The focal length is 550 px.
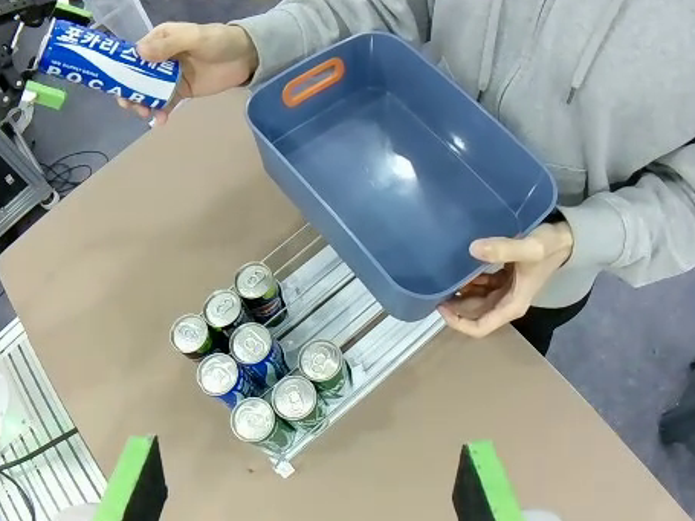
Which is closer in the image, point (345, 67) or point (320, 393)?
point (345, 67)

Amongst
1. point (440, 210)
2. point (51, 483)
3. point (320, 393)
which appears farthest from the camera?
point (51, 483)

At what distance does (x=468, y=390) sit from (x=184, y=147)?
0.648 meters

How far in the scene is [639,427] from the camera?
1.509 meters

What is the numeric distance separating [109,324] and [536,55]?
72.6cm

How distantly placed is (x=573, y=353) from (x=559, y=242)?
129.4 centimetres

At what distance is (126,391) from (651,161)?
77.1cm

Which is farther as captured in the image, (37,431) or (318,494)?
(37,431)

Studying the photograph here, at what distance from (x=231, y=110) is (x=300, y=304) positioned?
42.3 centimetres

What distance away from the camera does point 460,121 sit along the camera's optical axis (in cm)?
58.0

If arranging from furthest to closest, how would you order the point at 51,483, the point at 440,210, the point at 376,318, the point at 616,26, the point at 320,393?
the point at 51,483 → the point at 376,318 → the point at 320,393 → the point at 440,210 → the point at 616,26

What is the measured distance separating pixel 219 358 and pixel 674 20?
598 millimetres

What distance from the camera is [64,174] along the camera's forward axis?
6.924ft

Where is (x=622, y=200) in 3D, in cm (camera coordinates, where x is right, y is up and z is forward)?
(28.1, 6.4, 51.2)

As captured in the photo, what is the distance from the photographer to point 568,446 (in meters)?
0.678

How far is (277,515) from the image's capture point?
0.676 meters

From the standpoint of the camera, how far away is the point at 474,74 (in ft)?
1.962

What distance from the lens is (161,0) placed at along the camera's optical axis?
2.583 m

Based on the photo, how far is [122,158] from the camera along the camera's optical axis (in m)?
0.973

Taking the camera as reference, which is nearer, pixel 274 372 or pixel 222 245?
pixel 274 372

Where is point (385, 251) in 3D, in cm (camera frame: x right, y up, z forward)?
(4.0, 1.0, 57.0)

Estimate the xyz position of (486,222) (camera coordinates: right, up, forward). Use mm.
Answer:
(150, 42, 582)

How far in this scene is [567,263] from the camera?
0.506 meters
